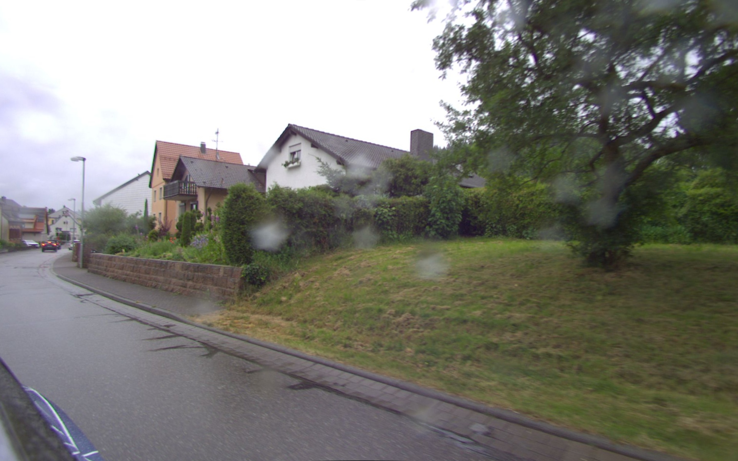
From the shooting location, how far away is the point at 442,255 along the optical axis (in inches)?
364

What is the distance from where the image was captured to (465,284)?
6.89 metres

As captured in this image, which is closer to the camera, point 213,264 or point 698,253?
point 698,253

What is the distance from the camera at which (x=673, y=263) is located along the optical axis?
20.3ft

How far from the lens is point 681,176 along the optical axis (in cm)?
609

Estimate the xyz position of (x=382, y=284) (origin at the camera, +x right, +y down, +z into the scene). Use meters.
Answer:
(0.39, 1.08, 7.72)

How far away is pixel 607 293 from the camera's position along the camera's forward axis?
545 cm

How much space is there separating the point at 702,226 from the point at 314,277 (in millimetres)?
10538

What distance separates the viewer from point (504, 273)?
22.5 ft

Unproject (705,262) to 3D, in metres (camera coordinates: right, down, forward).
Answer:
(5.34, 0.50, 5.98)

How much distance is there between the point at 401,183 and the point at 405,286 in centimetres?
757

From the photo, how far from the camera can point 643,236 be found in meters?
5.89

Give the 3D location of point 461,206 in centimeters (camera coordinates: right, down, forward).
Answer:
(357, -79, 1399)

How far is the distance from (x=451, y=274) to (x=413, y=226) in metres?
5.98

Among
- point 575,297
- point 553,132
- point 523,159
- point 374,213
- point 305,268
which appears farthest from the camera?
point 374,213

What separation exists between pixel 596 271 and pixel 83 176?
2675 cm

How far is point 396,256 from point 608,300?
5002 mm

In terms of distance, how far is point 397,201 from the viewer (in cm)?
1293

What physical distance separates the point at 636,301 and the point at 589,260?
1.71 m

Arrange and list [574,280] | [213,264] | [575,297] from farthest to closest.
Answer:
[213,264], [574,280], [575,297]

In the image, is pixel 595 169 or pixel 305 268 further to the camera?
pixel 305 268

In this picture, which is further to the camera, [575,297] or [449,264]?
[449,264]

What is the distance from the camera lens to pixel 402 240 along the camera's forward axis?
12.8 m
